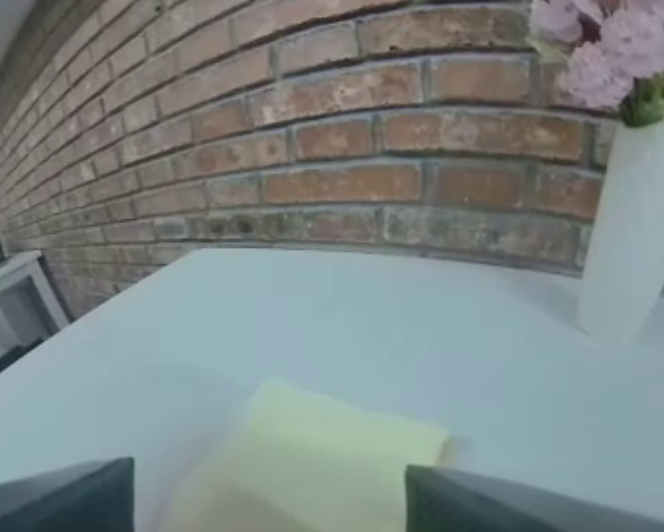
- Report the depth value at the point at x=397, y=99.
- 34.7 centimetres
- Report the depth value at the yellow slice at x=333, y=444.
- 16.9 centimetres
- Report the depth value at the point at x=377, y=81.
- 34.7 centimetres
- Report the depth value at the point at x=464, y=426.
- 17.5 centimetres
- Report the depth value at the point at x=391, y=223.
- 41.0 centimetres
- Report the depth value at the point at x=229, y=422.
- 18.3 centimetres
